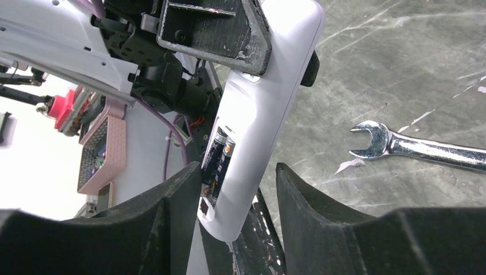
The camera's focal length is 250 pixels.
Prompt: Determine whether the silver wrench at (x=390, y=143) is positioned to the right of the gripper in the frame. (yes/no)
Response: yes

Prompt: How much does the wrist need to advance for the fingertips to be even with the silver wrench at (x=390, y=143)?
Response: 77 millimetres

